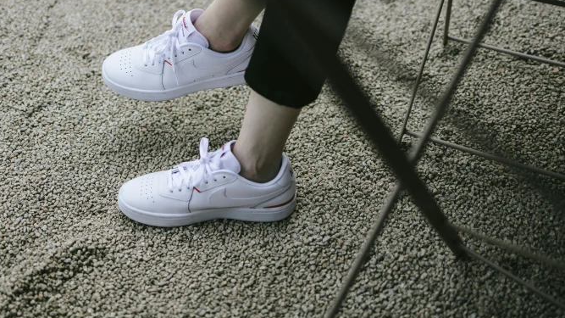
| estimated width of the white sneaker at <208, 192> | 11.9 cm |
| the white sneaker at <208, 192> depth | 103.7 cm |
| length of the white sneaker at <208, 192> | 25.9 cm |
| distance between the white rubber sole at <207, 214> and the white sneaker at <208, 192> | 4.4 cm |
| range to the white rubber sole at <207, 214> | 106.1 cm |
